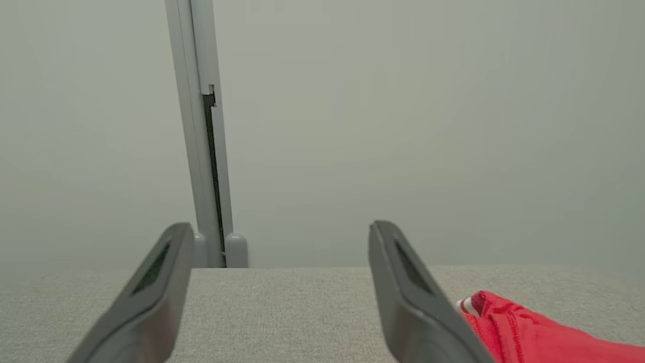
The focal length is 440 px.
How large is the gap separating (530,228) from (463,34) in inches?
13.85

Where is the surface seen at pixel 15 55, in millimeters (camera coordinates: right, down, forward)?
(-484, -199, 639)

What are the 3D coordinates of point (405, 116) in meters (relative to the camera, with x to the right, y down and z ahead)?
(0.128, -0.100, 0.706)

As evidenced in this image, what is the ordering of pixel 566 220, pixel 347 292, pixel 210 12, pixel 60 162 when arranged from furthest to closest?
pixel 566 220, pixel 60 162, pixel 210 12, pixel 347 292

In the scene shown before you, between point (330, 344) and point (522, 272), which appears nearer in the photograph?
point (330, 344)

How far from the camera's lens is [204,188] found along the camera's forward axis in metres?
0.74

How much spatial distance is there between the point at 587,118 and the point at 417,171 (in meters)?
0.27

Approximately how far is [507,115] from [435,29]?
17.8 centimetres

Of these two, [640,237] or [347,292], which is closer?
[347,292]

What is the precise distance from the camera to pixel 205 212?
0.75 metres

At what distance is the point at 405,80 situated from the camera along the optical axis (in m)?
0.69

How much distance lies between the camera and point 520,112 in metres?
0.71

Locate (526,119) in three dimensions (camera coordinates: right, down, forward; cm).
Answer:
(31.4, -9.5, 71.6)

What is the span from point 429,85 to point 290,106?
215 mm

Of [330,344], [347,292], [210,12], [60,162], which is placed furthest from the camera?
[60,162]

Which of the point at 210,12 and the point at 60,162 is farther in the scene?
the point at 60,162

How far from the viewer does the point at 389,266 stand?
0.09 meters

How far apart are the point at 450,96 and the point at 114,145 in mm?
546

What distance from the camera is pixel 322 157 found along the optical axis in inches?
28.46

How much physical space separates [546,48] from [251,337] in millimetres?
607

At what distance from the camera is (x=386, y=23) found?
2.153ft

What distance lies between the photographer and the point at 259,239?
771 millimetres

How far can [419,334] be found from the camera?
0.260ft
